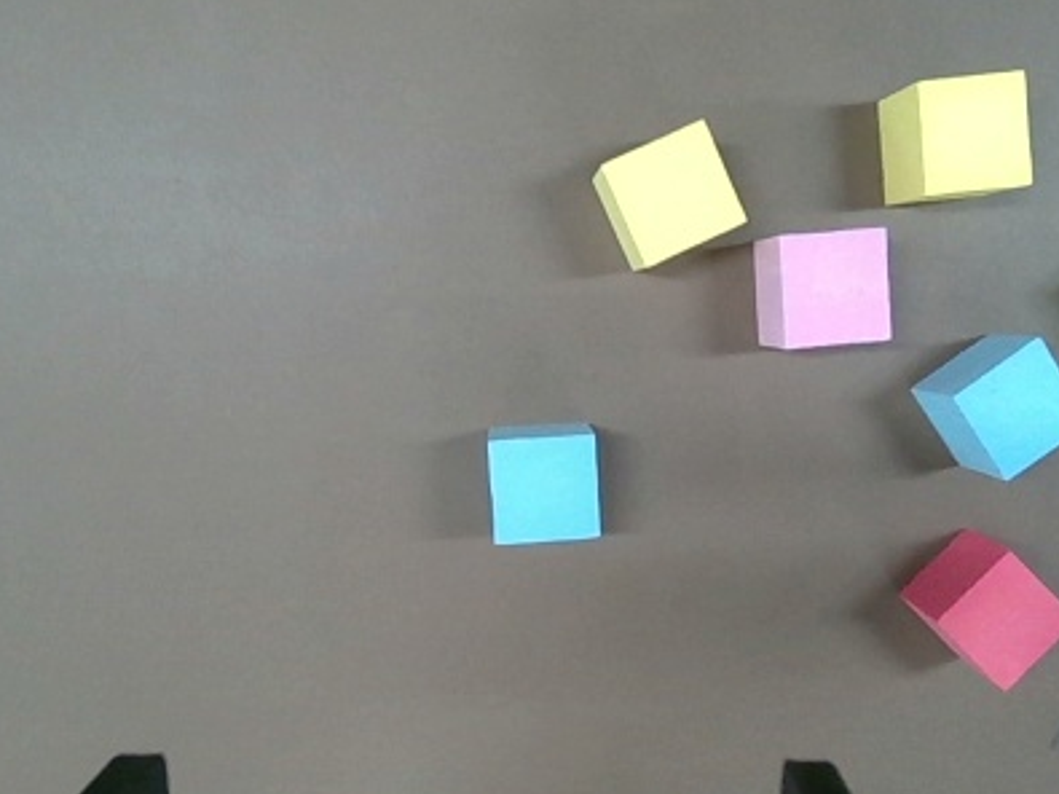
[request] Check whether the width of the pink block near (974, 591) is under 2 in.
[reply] no
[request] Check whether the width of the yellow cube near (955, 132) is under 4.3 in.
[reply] yes
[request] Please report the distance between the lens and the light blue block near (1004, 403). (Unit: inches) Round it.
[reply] about 23 in
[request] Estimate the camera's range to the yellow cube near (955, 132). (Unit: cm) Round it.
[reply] about 57 cm
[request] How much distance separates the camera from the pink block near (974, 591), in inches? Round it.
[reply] about 23 in
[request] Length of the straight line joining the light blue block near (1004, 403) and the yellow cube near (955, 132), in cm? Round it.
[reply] about 15 cm
